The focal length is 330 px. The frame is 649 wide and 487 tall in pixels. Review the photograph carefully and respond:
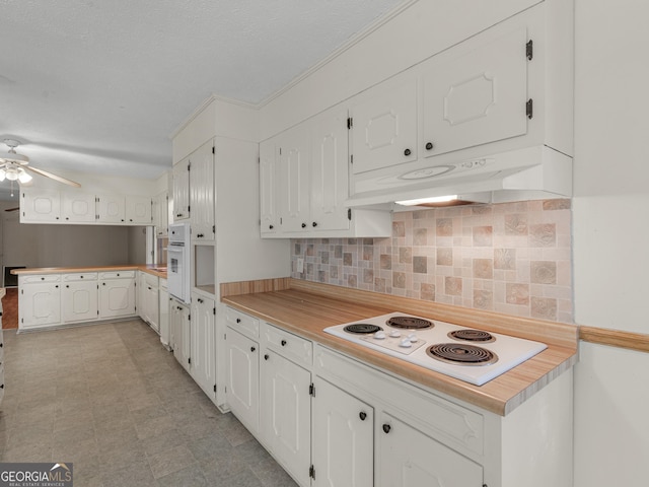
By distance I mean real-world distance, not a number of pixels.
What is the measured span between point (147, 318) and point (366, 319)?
14.2 ft

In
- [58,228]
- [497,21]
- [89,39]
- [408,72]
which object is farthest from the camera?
[58,228]

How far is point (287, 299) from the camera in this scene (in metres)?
2.42

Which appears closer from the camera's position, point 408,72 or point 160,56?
point 408,72

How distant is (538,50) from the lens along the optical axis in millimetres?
1146

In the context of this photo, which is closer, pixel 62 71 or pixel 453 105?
pixel 453 105

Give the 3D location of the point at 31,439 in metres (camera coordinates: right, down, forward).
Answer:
(-2.00, 1.34, 2.24)

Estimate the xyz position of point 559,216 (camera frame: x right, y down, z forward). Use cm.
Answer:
(98, -11, 137)

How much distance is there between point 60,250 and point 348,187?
7625 mm

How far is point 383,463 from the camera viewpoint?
125cm

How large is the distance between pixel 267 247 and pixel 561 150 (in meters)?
2.16

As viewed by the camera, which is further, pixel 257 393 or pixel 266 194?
pixel 266 194

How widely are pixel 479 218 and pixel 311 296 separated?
4.45 feet

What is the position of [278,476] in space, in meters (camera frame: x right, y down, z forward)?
(-0.27, 1.34, 1.89)

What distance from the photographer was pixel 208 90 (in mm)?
2525

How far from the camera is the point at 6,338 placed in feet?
14.7

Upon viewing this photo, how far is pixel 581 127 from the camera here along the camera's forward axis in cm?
132

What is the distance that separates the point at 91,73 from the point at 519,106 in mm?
2645

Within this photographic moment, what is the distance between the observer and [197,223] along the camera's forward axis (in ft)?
9.54

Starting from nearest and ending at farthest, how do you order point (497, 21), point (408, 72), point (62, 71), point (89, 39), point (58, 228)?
point (497, 21)
point (408, 72)
point (89, 39)
point (62, 71)
point (58, 228)

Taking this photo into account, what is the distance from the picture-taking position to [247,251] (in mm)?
2727

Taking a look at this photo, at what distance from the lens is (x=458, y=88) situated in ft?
4.47

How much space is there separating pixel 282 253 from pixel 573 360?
218 centimetres
